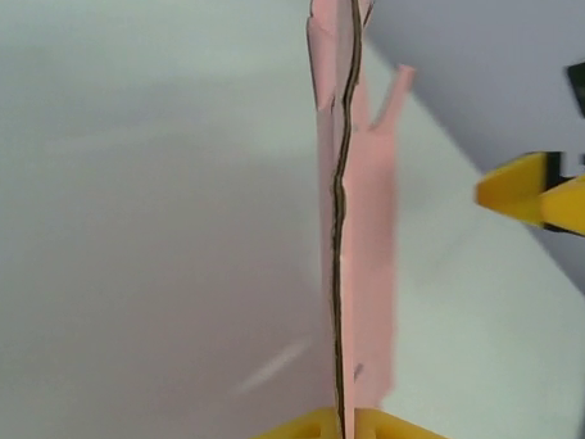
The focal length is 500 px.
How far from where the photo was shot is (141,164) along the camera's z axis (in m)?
0.380

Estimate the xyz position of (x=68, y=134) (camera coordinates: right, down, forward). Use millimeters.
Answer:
(-154, -58, 361)

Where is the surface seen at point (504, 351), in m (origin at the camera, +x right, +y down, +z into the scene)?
(0.222, 0.137, 0.503)

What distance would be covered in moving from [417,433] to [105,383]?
235 mm

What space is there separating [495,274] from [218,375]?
40.7cm

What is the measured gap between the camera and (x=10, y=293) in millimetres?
274

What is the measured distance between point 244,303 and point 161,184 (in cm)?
10.8

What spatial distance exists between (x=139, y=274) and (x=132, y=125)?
0.437ft

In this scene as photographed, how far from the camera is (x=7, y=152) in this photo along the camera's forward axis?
1.068 ft

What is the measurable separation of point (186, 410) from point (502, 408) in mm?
308

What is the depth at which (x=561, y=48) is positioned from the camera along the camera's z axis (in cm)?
63.7

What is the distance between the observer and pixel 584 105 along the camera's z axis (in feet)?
1.016

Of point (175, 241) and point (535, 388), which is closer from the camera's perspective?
point (175, 241)

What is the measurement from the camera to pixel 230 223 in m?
0.394

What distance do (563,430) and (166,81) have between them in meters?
0.510

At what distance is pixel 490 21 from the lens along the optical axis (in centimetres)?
68.0

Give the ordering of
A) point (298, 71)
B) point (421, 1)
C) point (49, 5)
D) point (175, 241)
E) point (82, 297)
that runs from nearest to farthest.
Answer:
point (82, 297), point (175, 241), point (49, 5), point (298, 71), point (421, 1)

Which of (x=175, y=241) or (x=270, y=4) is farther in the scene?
(x=270, y=4)

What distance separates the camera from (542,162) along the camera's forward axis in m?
0.282

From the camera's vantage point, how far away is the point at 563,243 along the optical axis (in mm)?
710

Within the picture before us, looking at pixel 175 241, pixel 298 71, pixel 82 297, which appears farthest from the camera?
pixel 298 71

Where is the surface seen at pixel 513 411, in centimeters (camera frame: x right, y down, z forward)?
(20.9, 18.1, 45.1)

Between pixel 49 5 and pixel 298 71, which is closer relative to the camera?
pixel 49 5
